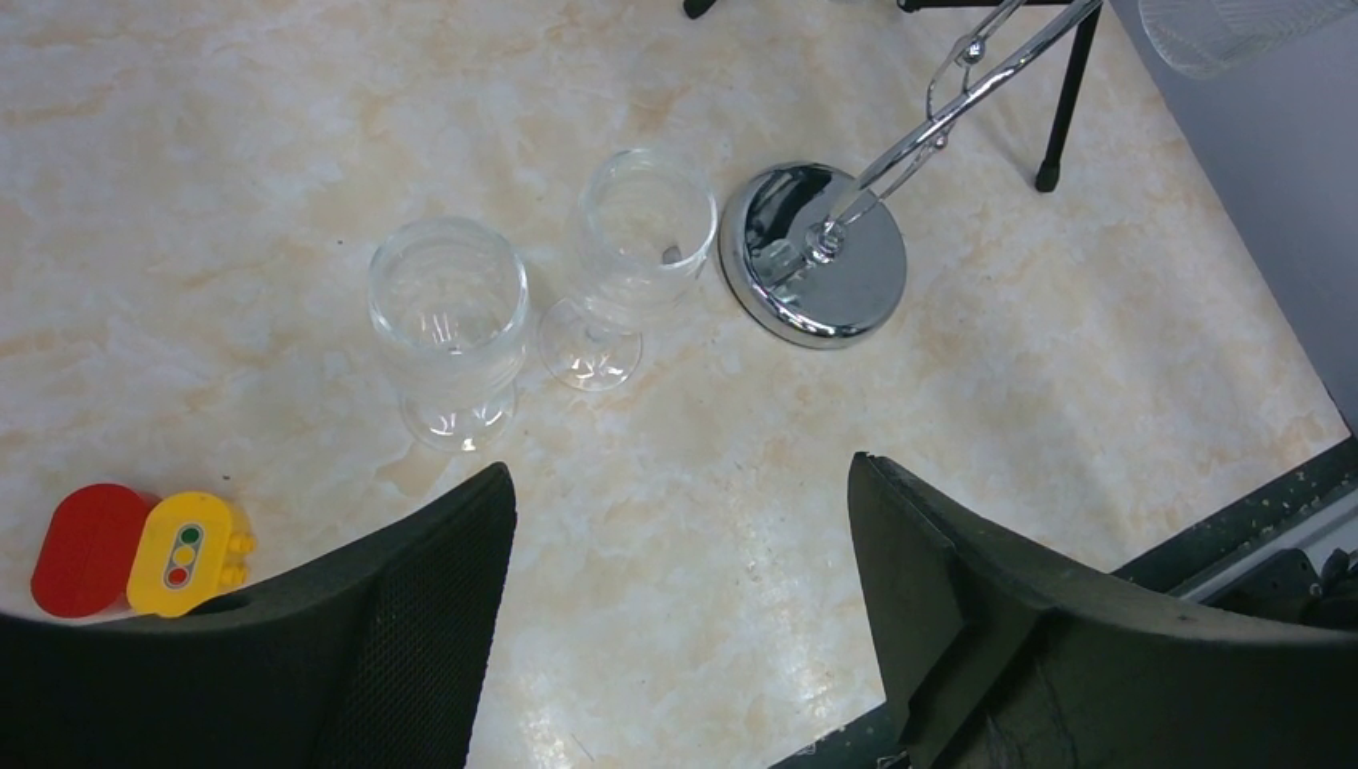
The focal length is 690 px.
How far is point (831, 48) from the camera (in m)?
0.591
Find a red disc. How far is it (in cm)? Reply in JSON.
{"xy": [82, 569], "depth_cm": 32.6}
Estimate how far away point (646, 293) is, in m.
0.307
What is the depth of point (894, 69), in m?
0.605
